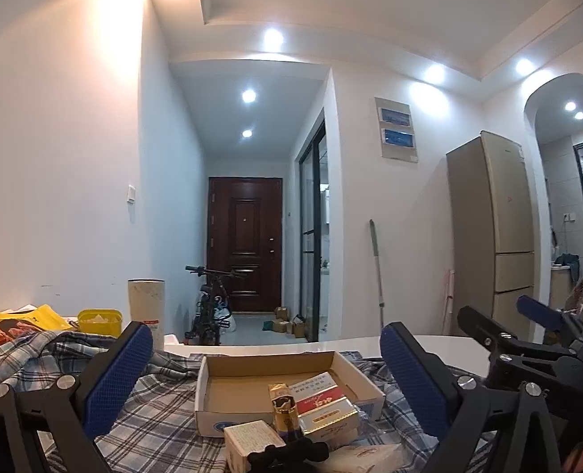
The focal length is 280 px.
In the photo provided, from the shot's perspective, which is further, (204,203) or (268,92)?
(204,203)

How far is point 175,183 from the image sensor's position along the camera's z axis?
2.28m

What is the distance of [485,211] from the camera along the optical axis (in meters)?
1.52

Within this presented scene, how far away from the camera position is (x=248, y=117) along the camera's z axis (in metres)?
2.83

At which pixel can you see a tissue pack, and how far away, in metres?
[361, 462], 0.178 metres

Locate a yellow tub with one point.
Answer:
(100, 322)

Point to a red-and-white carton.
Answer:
(319, 393)

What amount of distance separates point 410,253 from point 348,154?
0.80m

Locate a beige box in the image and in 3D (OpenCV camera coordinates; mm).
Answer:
(250, 438), at (-34, 184, 198)

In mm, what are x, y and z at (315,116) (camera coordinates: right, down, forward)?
(241, -1123, 2393)

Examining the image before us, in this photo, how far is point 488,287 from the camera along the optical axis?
1.46 m

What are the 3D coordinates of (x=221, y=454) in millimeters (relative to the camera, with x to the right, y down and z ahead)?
(-69, 231, 214)

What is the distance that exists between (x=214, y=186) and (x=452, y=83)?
365.3cm

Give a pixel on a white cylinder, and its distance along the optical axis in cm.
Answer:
[147,304], 48.1 cm

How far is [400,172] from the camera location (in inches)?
72.00

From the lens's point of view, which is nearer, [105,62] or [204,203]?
[105,62]

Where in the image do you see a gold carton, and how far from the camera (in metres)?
(330, 422), 0.211 metres

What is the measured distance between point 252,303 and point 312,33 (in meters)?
3.74

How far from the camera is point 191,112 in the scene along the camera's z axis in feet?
8.60

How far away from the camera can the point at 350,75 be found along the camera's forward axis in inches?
72.41

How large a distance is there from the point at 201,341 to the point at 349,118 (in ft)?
6.43

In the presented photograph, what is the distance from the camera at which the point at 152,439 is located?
221 mm
